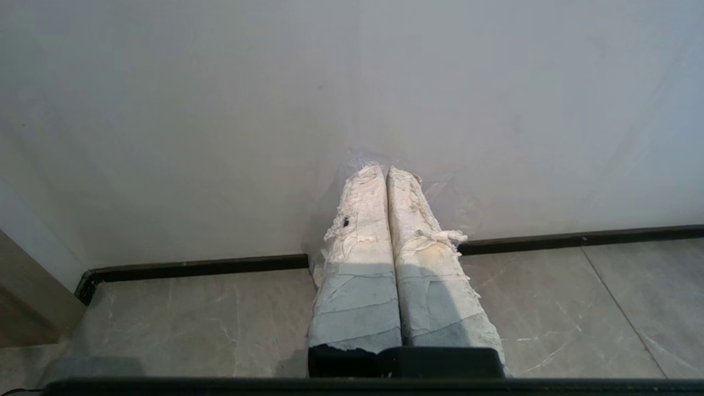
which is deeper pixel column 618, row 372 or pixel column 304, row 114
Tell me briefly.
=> It would be pixel column 618, row 372.
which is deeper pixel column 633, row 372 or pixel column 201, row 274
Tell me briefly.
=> It would be pixel column 201, row 274.
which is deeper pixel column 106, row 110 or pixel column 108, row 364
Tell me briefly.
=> It would be pixel column 108, row 364.
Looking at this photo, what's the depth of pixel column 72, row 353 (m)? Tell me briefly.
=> Around 0.748 metres.
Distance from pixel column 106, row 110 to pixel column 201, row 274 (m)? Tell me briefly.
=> Approximately 0.447 metres.
